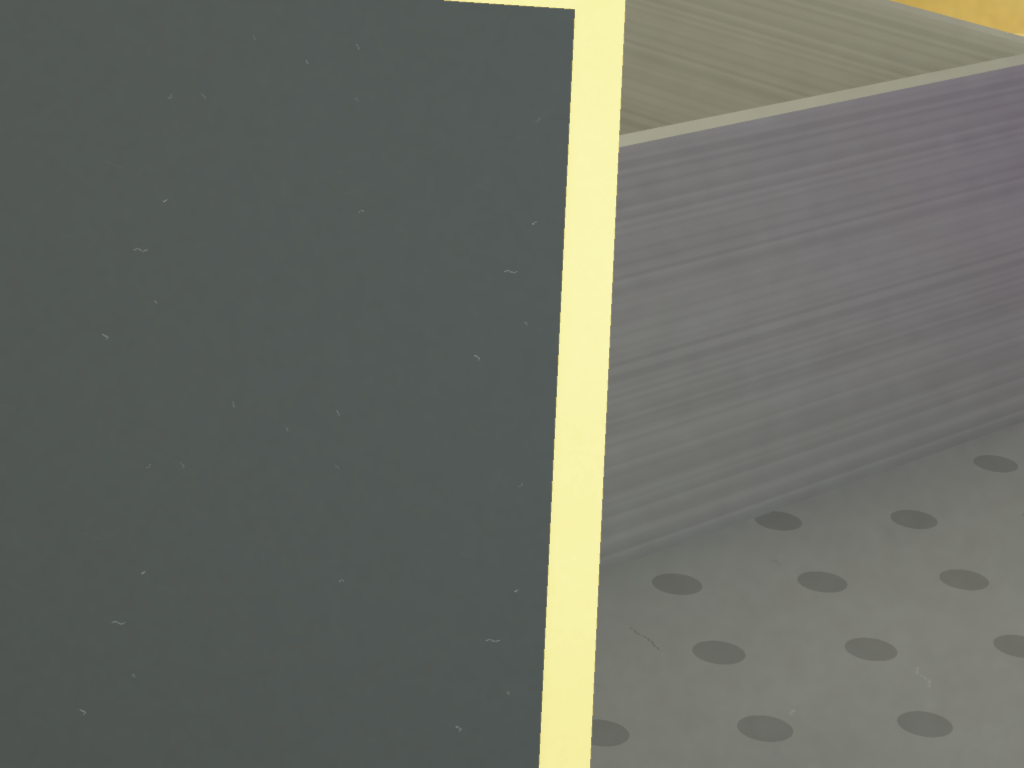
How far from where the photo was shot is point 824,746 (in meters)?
0.669

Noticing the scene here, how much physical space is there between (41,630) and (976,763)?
26.8 cm

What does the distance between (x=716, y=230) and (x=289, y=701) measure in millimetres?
287

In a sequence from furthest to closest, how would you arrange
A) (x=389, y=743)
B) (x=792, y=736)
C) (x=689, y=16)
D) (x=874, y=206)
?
(x=689, y=16) → (x=874, y=206) → (x=792, y=736) → (x=389, y=743)

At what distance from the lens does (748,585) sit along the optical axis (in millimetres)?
752

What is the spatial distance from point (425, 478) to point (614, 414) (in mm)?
246

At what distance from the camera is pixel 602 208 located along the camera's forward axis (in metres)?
0.500

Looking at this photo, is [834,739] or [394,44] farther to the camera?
[834,739]

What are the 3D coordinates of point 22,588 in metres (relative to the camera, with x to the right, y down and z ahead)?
(-0.085, 0.035, 0.486)

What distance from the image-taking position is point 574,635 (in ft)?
1.622

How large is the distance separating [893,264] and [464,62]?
331 millimetres

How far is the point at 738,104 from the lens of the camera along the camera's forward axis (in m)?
0.934

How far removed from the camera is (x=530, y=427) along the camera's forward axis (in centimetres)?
49.6

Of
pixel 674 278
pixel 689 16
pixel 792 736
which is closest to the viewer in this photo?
pixel 792 736

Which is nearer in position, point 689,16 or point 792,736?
point 792,736

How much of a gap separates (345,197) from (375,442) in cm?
4.4

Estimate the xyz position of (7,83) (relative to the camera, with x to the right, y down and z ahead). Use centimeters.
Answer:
(-8.9, -5.3, 49.2)

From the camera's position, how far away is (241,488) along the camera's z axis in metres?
0.491

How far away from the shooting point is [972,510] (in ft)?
2.672

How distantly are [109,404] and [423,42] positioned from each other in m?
0.085

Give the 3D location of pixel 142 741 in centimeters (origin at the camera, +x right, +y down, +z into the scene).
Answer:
(-6.4, 6.2, 48.6)

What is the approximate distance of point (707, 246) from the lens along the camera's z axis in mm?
742
